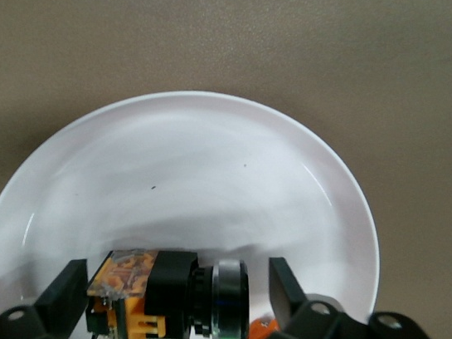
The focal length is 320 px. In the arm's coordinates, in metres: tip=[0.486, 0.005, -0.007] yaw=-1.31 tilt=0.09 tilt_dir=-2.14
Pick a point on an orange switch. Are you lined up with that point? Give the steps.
Orange switch: at (168, 297)
Going straight down, the gripper lands at: (177, 265)
Gap right in the picture ≈ -0.004 m
Gap up in the picture ≈ 0.007 m (as if seen from straight overhead; perspective puts the point's pixel below the landing spot)
Picture right, in the arm's axes = (cos(yaw), sin(yaw)) = (cos(-1.31), sin(-1.31)) = (0.258, -0.966)
Picture up, in the arm's axes = (-sin(yaw), cos(yaw)) = (0.966, 0.258)
Move = gap right · picture right + gap up · picture up = -0.004 · (0.258, -0.966) + 0.007 · (0.966, 0.258) = (0.006, 0.006) m
Target = tip + move = (0.486, 0.005) + (0.006, 0.006) = (0.492, 0.011) m
Distance to move = √(0.006² + 0.006²) = 0.008 m
Lined up (within 0.02 m)? 0.008 < 0.02, so yes
